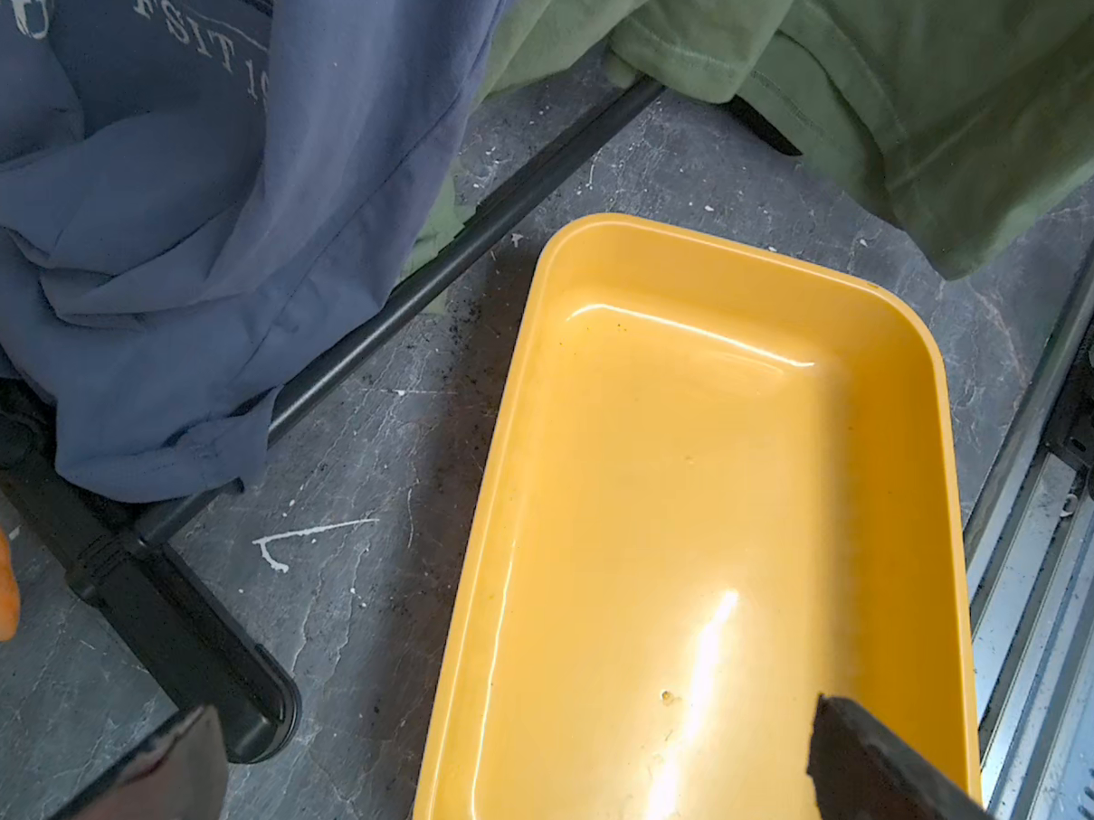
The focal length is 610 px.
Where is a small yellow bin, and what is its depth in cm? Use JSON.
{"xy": [718, 540], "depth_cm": 37.0}
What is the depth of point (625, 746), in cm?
32.3
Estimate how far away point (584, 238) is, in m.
0.366
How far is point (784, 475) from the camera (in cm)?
39.2
